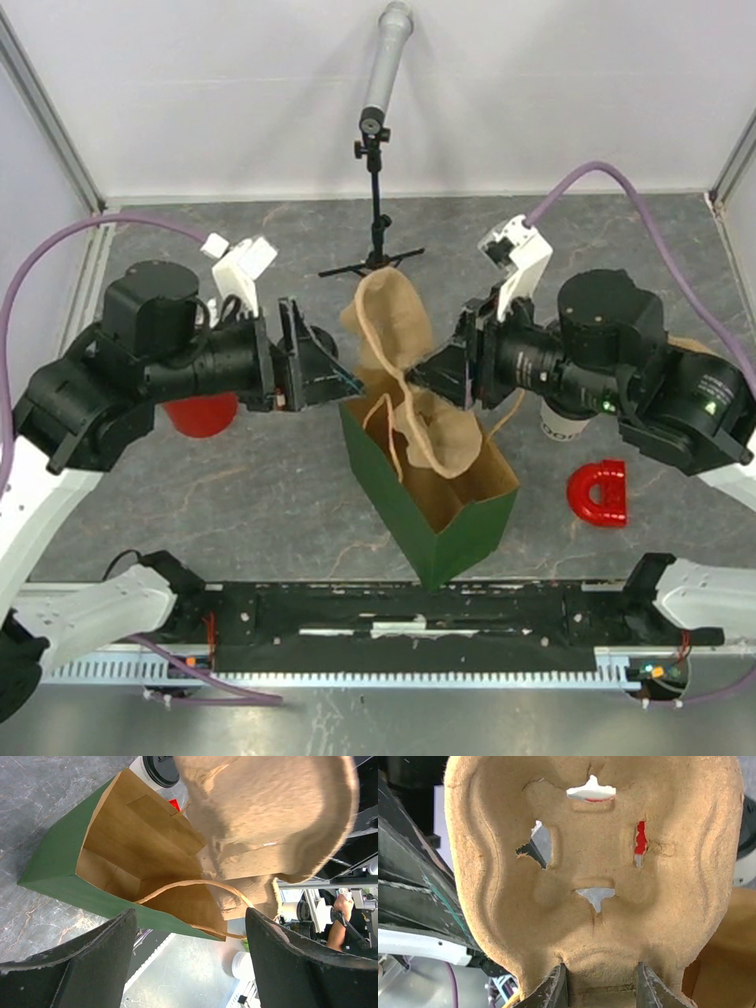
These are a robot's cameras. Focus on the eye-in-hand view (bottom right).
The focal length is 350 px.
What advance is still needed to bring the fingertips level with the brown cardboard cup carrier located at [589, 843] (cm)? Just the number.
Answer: 5.4
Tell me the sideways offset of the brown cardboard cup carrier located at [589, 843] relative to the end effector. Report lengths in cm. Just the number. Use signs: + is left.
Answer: +0.7
